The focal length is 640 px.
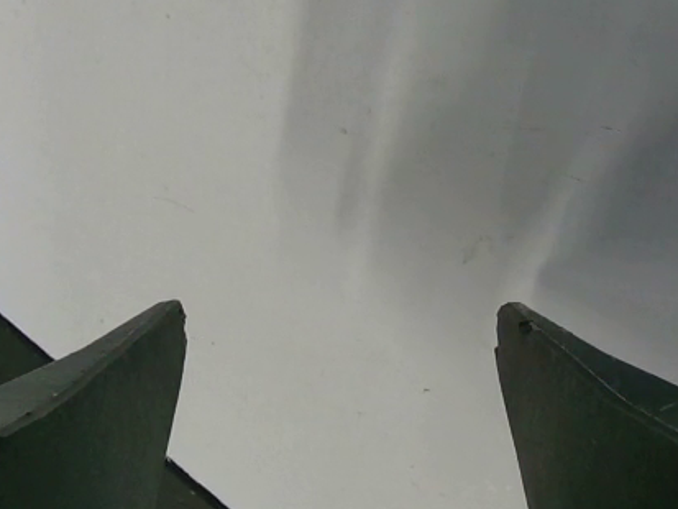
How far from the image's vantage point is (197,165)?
0.720 ft

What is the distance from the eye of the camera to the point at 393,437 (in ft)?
0.700

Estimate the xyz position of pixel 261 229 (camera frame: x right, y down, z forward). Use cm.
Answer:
(-2.5, -0.8, 21.2)

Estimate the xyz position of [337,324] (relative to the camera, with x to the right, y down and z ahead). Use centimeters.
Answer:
(0.0, 2.2, 20.8)

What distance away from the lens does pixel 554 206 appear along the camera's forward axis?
0.149 metres

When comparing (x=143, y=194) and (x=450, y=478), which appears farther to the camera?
(x=143, y=194)

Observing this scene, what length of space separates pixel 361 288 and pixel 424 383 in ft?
0.113

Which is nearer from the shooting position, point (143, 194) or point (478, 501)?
point (478, 501)

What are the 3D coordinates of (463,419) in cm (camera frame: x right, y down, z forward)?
(3.7, 4.9, 19.1)

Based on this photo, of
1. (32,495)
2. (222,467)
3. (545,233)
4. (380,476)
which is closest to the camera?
(32,495)

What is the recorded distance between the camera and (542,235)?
0.505 ft

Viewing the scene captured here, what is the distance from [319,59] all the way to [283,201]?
48 mm

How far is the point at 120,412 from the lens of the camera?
0.355ft

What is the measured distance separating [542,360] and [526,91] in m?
0.062

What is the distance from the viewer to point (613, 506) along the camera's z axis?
8.6 cm

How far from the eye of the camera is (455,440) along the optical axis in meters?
0.197

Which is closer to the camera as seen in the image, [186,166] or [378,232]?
[378,232]

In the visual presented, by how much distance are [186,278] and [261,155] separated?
0.237ft

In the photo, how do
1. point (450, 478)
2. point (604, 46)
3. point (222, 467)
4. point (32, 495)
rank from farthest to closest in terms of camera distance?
point (222, 467) > point (450, 478) > point (604, 46) > point (32, 495)

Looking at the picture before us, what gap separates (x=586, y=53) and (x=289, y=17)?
0.081 metres

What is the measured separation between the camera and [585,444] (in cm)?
9.5

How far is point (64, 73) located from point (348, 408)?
0.546 feet

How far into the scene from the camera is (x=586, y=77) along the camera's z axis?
13.4 cm
